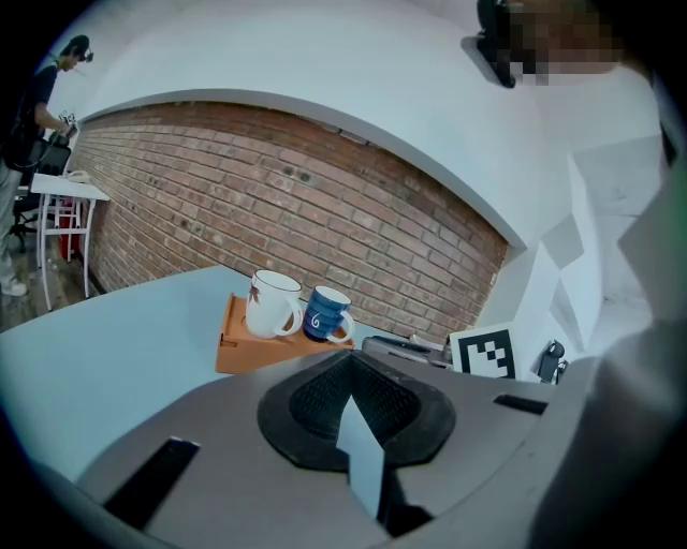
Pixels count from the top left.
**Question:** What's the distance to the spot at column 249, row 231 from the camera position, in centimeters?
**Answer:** 55.2 centimeters

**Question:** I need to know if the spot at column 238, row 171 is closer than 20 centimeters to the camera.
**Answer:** no

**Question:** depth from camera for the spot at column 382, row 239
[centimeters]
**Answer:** 59.7 centimeters

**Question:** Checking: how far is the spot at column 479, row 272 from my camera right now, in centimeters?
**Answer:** 66.0 centimeters

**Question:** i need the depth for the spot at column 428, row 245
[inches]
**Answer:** 24.2 inches

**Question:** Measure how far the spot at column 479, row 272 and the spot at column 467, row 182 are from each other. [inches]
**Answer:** 17.4 inches

